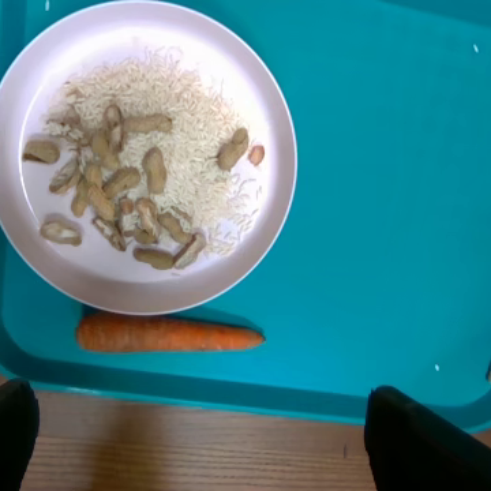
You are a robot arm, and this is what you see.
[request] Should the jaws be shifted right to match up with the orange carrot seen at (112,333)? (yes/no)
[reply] No.
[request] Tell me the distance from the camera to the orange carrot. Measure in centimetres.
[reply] 28.7cm.
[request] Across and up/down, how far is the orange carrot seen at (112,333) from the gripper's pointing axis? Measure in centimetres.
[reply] Left by 5.8cm, down by 10.4cm.
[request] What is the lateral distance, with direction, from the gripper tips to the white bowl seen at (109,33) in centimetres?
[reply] Left by 5.4cm.
